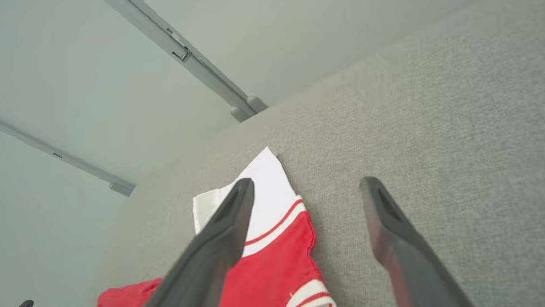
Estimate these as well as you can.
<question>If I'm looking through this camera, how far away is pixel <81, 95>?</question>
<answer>35.1 in</answer>
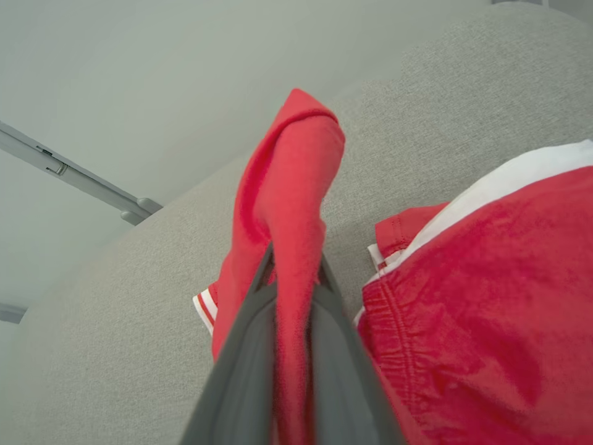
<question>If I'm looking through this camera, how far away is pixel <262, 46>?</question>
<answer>20.4 in</answer>
